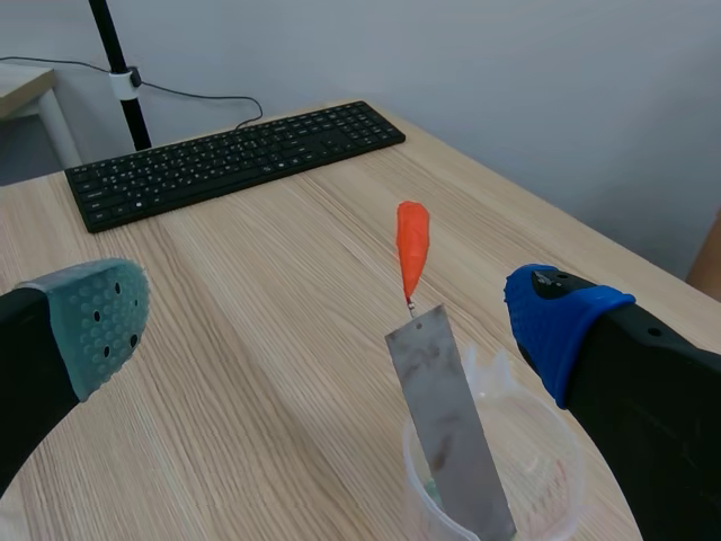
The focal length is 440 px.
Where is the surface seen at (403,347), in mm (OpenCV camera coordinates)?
(19, 41, 228)

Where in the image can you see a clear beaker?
(530,452)

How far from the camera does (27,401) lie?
3.06 inches

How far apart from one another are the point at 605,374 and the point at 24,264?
50.2 cm

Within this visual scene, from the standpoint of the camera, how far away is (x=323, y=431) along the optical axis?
1.032 feet

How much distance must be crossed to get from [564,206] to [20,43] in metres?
0.998

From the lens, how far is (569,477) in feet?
0.738

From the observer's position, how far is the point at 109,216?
45.7 cm

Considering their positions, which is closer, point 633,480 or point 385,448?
point 633,480

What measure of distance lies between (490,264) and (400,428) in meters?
0.208

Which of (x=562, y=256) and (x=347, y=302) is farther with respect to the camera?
(x=562, y=256)

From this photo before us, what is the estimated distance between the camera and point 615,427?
8.0 cm

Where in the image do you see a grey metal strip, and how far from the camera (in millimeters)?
[445,423], 242 millimeters

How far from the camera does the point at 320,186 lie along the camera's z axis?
54.2cm

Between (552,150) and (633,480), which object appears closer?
(633,480)

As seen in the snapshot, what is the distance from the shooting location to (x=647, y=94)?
696 millimetres

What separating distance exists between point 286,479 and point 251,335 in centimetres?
12.6

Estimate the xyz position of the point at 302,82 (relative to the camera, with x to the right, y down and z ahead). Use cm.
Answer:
(-10.8, -31.0, 73.5)

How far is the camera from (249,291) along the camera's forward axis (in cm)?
40.9
